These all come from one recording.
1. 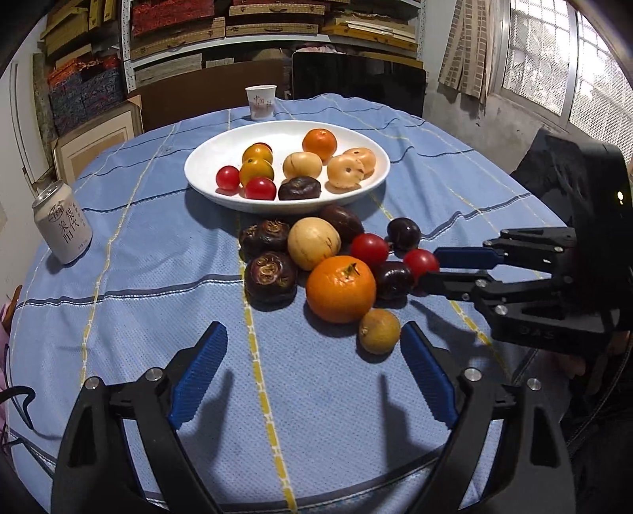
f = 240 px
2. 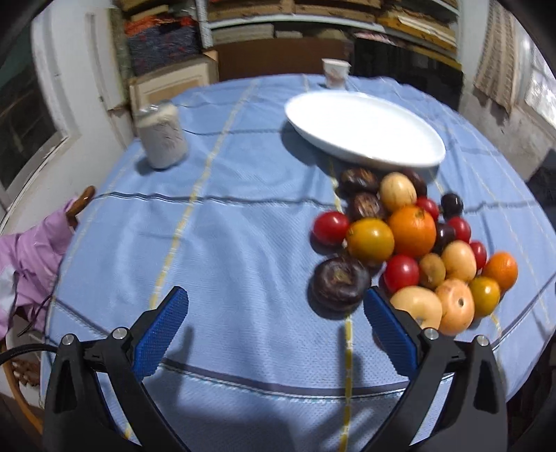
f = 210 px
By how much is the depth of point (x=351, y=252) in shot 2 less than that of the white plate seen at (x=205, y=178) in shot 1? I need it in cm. 10.8 centimetres
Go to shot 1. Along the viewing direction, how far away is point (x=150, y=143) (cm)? 43.8 centimetres
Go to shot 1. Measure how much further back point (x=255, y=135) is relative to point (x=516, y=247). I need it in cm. 21.0 centimetres
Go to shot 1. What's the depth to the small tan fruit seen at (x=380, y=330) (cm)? 13.6 centimetres
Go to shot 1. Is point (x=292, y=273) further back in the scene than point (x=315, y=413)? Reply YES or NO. YES
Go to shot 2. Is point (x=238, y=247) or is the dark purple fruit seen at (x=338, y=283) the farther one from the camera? Point (x=238, y=247)
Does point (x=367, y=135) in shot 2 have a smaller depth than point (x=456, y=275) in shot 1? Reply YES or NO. NO
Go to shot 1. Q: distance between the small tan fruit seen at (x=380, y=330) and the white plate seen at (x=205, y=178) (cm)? 25.2 centimetres
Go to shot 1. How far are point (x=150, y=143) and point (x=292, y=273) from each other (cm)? 54.4 centimetres
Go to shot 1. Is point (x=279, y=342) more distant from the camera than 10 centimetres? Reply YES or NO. YES
